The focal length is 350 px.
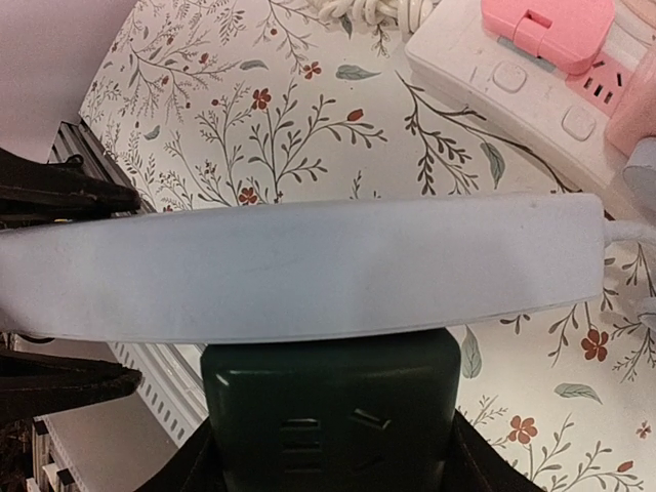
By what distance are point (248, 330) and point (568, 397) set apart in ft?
0.604

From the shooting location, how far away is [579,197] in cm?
6.8

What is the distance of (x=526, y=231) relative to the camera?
6.7 cm

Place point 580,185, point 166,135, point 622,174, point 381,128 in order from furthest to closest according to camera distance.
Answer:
point 166,135
point 381,128
point 580,185
point 622,174

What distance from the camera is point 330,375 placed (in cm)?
6.5

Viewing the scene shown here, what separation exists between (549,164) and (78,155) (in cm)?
52.4

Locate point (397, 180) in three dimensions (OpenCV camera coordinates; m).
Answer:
(0.040, -0.037, 0.201)

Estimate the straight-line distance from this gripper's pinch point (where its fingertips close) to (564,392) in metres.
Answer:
0.144

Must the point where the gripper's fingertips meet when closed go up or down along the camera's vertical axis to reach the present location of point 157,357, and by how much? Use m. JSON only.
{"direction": "down", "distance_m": 0.051}

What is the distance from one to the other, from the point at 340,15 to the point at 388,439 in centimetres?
24.6

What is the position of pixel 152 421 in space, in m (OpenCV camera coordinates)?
(-0.178, 0.178, 0.290)

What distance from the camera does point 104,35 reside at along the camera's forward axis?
0.406 metres

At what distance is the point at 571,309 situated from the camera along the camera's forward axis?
0.508ft

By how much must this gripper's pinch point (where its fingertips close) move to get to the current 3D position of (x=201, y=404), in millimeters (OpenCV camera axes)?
(-108, 81, 166)

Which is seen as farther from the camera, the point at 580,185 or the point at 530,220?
the point at 580,185

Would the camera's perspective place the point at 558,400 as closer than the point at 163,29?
Yes

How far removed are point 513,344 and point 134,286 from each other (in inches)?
7.08

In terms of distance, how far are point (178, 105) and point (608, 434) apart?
0.418m

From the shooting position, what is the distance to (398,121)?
0.665 feet

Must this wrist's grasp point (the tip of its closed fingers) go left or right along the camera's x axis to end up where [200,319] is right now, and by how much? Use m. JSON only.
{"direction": "left", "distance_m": 0.027}

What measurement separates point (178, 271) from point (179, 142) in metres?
0.264

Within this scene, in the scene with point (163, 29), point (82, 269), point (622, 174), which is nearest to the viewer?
point (82, 269)

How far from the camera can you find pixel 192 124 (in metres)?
0.281

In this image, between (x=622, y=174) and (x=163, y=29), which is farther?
(x=163, y=29)

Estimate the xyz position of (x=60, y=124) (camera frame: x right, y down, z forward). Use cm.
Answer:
(-44.6, -19.9, 43.9)

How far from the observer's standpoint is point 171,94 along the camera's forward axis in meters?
0.300

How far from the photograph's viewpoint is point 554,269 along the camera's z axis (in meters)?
0.068
